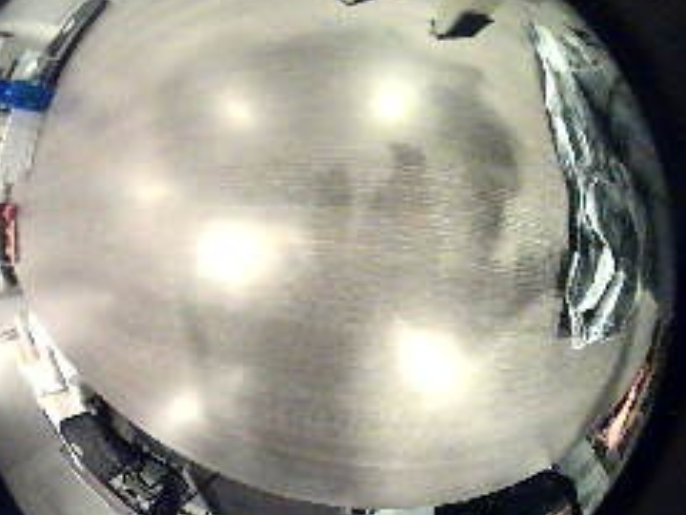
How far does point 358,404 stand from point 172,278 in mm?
165

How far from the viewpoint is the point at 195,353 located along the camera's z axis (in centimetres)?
13.2

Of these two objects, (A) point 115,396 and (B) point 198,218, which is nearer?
(B) point 198,218

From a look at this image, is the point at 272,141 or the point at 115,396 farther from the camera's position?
the point at 115,396

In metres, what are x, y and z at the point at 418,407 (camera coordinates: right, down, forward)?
(0.059, 0.104, 0.131)

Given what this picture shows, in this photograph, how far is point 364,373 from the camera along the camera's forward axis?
0.129m

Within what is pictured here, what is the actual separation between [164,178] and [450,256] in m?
0.202

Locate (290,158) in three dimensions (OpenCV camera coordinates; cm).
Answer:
(-2.9, -5.9, 11.8)

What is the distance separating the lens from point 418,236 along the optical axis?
12.1 centimetres

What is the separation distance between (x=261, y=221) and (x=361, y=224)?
5.9 centimetres

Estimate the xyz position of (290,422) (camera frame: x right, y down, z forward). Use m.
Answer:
(-0.035, 0.128, 0.135)

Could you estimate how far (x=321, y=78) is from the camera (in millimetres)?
113

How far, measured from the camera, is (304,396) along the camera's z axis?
13.2 centimetres

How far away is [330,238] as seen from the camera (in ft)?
0.400

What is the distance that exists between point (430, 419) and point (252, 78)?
0.897 ft

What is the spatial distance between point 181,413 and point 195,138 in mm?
253

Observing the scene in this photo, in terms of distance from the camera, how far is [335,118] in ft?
0.379

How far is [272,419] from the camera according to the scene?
0.135 meters

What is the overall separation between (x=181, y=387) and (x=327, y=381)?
0.453 feet

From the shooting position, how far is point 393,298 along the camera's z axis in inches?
4.89
